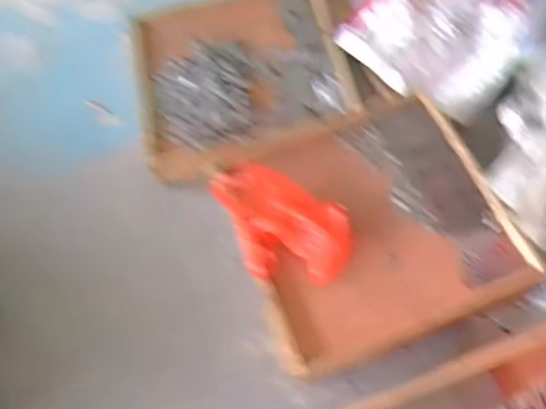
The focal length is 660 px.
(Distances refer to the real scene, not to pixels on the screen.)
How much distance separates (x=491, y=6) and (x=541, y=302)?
1.976ft

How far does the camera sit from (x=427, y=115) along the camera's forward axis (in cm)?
114.2

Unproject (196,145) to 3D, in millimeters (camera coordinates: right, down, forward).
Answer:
(-138, -107, 1218)

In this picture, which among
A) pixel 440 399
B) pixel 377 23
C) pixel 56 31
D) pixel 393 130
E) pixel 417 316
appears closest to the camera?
pixel 440 399

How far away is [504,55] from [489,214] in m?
0.35

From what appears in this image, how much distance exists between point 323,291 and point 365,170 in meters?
0.23

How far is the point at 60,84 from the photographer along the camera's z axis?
1.34 meters

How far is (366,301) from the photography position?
1.00 metres

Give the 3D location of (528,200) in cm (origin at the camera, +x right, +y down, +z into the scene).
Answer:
(38.7, -0.5, 97.4)

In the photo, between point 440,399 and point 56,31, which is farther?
point 56,31

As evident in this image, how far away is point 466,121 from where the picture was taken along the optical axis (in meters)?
1.16

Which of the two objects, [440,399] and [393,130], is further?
[393,130]

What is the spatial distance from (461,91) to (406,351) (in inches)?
19.36

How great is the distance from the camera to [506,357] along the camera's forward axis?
2.819 ft

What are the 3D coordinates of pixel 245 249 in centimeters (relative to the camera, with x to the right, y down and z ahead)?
(-4.2, 6.9, 103.2)

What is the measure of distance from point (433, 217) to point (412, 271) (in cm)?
10.0

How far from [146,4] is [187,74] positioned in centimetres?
37.8

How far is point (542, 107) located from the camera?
93.1 cm

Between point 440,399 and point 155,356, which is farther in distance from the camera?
point 155,356

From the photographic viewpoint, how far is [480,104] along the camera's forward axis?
1.17m

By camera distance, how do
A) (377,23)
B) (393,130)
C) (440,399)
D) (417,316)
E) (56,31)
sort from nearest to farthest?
(440,399)
(417,316)
(393,130)
(377,23)
(56,31)

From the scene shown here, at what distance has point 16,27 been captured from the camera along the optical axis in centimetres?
143.3

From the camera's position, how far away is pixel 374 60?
1255 millimetres
